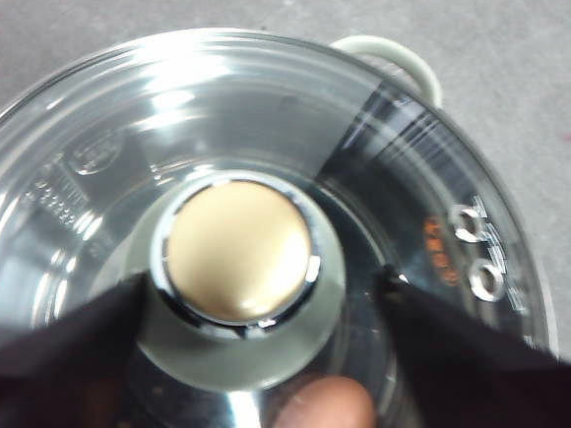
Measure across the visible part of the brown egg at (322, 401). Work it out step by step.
True size ≈ 4.1 cm
Edge pixels: (288, 401), (371, 401)
Apparent size = 371 - 288 = 83 px
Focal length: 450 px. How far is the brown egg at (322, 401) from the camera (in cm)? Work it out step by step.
Distance from the camera = focal length * true size / apparent size = 450 * 4.1 / 83 = 22.2 cm
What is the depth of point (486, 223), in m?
0.201
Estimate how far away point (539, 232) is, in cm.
34.8
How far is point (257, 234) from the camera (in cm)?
12.7
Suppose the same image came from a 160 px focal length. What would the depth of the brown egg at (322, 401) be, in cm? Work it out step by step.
Distance from the camera = focal length * true size / apparent size = 160 * 4.1 / 83 = 7.9 cm
